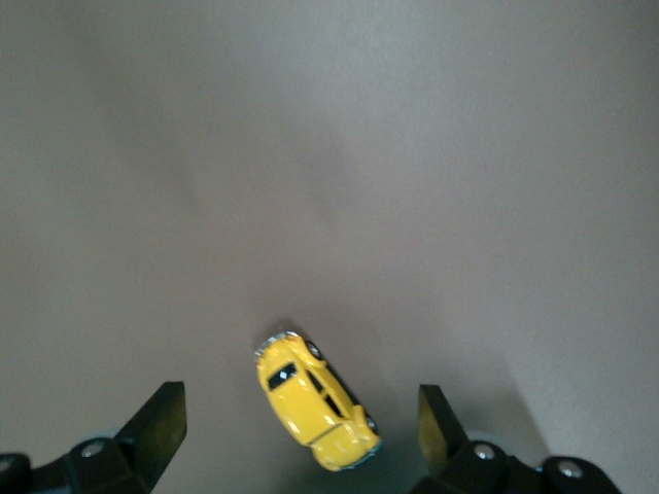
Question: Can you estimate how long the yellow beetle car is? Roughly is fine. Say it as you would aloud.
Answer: Eleven centimetres.

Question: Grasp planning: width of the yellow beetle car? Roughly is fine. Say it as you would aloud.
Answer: Five centimetres.

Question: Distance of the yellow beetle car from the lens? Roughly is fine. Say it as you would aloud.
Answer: Twenty-seven centimetres.

